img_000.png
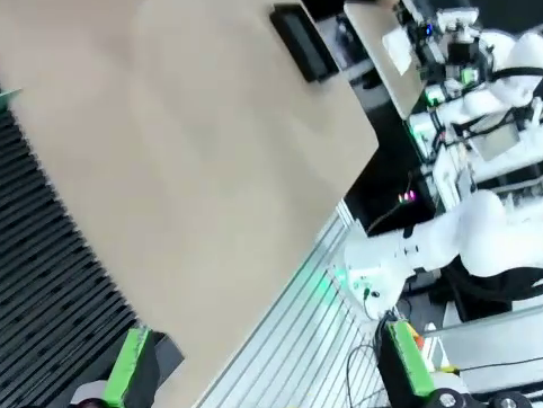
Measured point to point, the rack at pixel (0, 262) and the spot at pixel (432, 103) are 102.3in apart.
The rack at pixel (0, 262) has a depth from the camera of 10.2in.
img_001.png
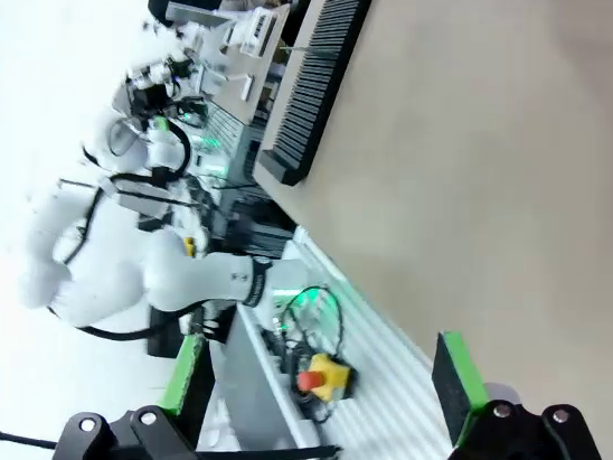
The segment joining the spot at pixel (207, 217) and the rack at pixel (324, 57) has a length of 57.9in.
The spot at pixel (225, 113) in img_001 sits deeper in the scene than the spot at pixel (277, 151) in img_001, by 56.5in.
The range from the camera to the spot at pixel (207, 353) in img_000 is 16.3in.
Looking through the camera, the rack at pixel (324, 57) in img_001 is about 29.6in away.
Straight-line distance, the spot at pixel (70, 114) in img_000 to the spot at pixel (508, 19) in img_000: 182.9in.
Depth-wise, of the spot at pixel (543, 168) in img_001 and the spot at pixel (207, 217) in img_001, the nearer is the spot at pixel (543, 168) in img_001.
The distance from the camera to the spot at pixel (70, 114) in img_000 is 14.7in.
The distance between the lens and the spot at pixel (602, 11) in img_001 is 10.6in.
